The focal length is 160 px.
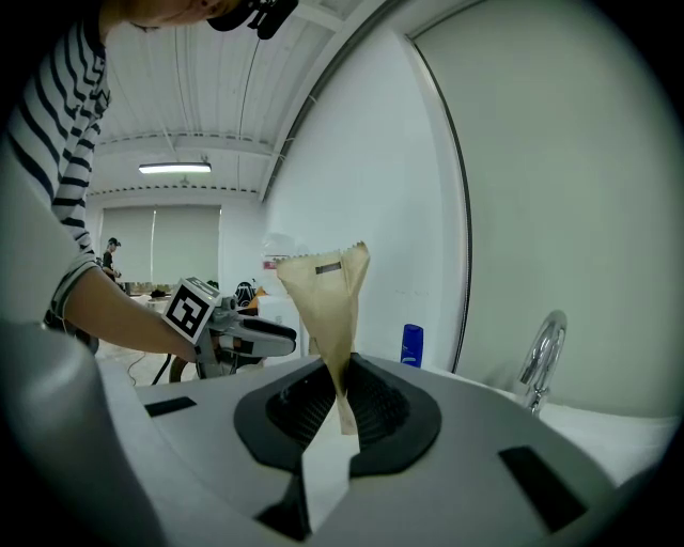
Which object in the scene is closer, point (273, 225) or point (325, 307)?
point (325, 307)

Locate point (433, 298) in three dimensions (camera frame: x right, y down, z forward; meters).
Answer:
(0.230, 0.061, 0.377)

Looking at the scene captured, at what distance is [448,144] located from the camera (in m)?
0.407

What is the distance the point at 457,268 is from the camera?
427mm

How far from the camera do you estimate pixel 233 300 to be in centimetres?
23.7

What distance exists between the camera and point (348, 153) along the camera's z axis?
67.1 centimetres

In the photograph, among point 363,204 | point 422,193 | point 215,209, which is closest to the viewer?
point 422,193

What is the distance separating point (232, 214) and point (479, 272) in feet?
14.251

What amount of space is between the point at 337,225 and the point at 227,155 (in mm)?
2795

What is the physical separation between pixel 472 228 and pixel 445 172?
0.616 feet

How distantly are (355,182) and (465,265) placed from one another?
536 millimetres

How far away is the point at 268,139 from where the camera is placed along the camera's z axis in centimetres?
177.8

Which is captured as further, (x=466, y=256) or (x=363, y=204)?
(x=363, y=204)

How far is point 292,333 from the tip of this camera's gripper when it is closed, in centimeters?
16.9

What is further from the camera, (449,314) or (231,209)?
(231,209)

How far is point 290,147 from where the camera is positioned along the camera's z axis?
1.773 m

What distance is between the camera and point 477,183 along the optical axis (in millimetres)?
379

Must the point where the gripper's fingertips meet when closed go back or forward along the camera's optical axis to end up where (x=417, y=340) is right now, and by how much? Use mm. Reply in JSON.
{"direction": "forward", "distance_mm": 225}

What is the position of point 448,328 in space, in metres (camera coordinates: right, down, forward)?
(0.309, 0.158, 0.411)

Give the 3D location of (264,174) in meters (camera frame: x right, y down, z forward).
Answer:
(-1.558, -1.991, 2.729)

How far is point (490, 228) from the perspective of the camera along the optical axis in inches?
14.39

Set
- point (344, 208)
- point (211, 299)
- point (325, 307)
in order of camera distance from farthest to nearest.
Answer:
point (344, 208)
point (211, 299)
point (325, 307)

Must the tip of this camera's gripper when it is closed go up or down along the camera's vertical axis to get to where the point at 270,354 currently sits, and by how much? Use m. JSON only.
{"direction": "down", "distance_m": 0.064}

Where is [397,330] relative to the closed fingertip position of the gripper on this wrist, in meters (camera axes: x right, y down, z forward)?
(0.176, 0.122, 0.368)

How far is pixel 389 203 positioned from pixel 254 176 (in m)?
3.488

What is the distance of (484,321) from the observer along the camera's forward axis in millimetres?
378

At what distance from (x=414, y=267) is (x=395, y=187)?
0.860 ft
